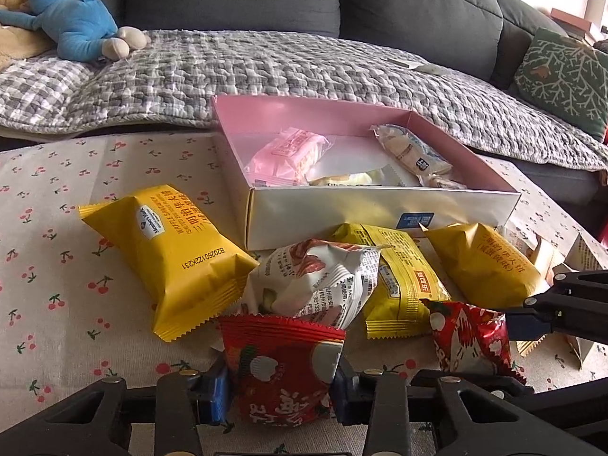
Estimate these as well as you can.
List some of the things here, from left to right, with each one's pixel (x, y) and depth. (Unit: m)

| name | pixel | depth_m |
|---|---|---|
| yellow snack packet | [192, 272] | 0.171 |
| pink and white box | [275, 217] | 0.216 |
| pink snack packet | [286, 159] | 0.271 |
| white printed snack packet | [323, 282] | 0.140 |
| clear plastic snack packet | [388, 175] | 0.296 |
| yellow snack packet | [394, 309] | 0.182 |
| clear plastic snack packet | [418, 156] | 0.344 |
| clear plastic snack packet | [443, 181] | 0.299 |
| yellow snack packet | [490, 272] | 0.197 |

